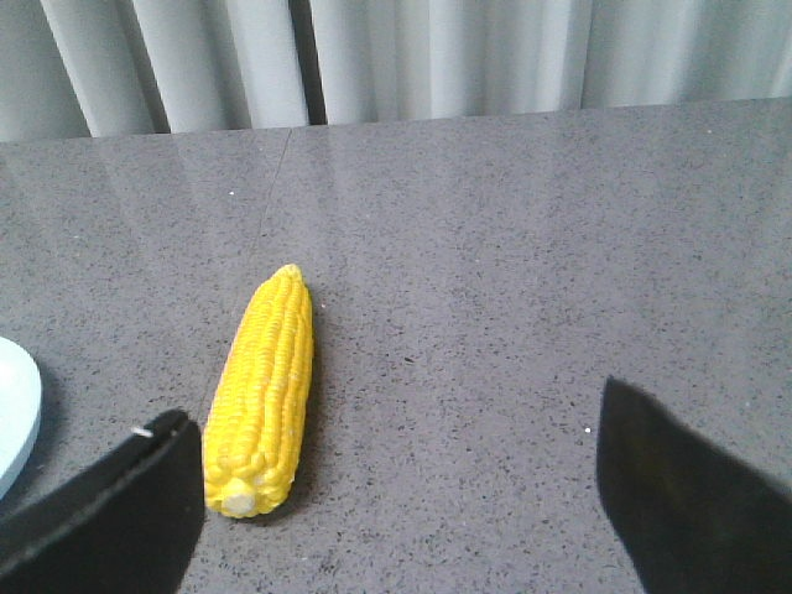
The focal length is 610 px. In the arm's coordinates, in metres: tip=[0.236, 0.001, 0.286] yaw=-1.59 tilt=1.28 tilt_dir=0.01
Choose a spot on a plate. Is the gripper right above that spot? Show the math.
Plate: pixel (20, 380)
Where the gripper would land: below the image
Offset right in the image: about -0.243 m
Offset up in the image: about 0.182 m
Image right, in the arm's axes = (cos(yaw), sin(yaw)) = (cos(-1.59), sin(-1.59)) = (-0.019, -1.000)
Image up, in the arm's axes = (-sin(yaw), cos(yaw)) = (1.000, -0.019)
Move = offset right * image right + offset up * image up = -0.243 * (-0.019, -1.000) + 0.182 * (1.000, -0.019) = (0.187, 0.240) m
Goal = tip + move = (0.236, 0.001) + (0.187, 0.240) = (0.423, 0.241) m
Length of the move = sqrt(0.187^2 + 0.240^2) = 0.304 m
Lined up (within 0.02 m)? 0.304 >= 0.02, so no
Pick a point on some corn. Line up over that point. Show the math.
Corn: pixel (256, 415)
Where the gripper would land: below the image
Offset right in the image: about -0.082 m
Offset up in the image: about 0.119 m
Image right, in the arm's axes = (cos(yaw), sin(yaw)) = (cos(-1.59), sin(-1.59)) = (-0.019, -1.000)
Image up, in the arm's axes = (-sin(yaw), cos(yaw)) = (1.000, -0.019)
Move = offset right * image right + offset up * image up = -0.082 * (-0.019, -1.000) + 0.119 * (1.000, -0.019) = (0.121, 0.080) m
Goal = tip + move = (0.236, 0.001) + (0.121, 0.080) = (0.357, 0.081) m
Length of the move = sqrt(0.121^2 + 0.080^2) = 0.145 m
Already lined up (within 0.02 m)? 0.145 >= 0.02, so no
